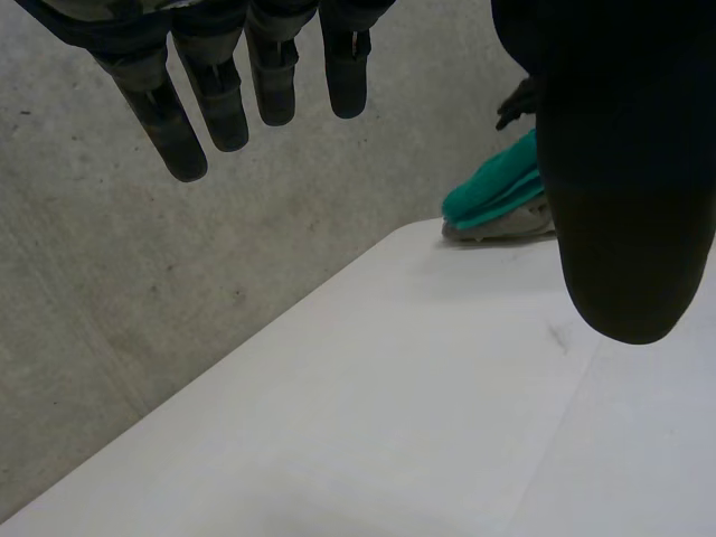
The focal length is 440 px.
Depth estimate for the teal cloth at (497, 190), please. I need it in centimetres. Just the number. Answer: 60.2
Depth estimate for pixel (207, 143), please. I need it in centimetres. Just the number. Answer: 71.5
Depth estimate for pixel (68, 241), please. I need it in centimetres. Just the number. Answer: 57.8
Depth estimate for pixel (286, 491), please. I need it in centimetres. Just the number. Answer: 36.1
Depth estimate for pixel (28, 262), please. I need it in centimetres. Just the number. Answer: 54.7
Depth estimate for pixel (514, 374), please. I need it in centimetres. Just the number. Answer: 38.0
